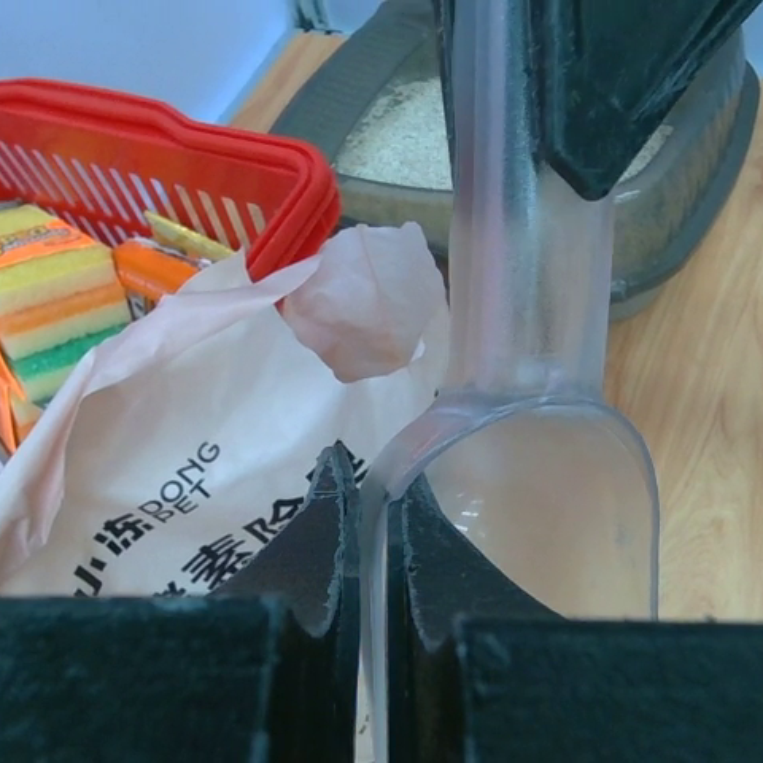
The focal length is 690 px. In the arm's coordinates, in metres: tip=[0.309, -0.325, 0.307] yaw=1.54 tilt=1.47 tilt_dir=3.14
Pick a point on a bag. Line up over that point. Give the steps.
Bag: pixel (175, 461)
Spot straight below the gripper: (510, 691)
Gap right in the image ~ -0.078 m
Gap up in the image ~ 0.032 m
Image right, in the arm's axes = (cos(yaw), sin(yaw)) = (cos(1.54), sin(1.54)) = (0.031, 1.000)
Image up, in the arm's axes = (-sin(yaw), cos(yaw)) = (-1.000, 0.031)
Move = gap right * image right + gap up * image up = -0.078 * (0.031, 1.000) + 0.032 * (-1.000, 0.031) = (-0.034, -0.077) m
Goal = tip + move = (0.309, -0.325) + (-0.034, -0.077) = (0.275, -0.402) m
Distance to move = sqrt((-0.034)**2 + (-0.077)**2) = 0.084 m
Lined up before moving (within 0.02 m)? 0.084 >= 0.02, so no
